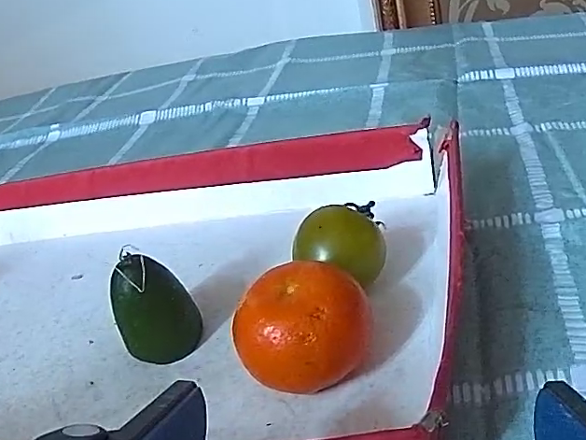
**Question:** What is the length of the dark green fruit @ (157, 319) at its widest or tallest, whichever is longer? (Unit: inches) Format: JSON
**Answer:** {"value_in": 1.7}

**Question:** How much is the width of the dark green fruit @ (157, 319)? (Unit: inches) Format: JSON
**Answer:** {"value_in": 1.1}

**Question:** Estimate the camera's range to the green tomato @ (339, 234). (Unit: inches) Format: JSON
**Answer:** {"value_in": 9.8}

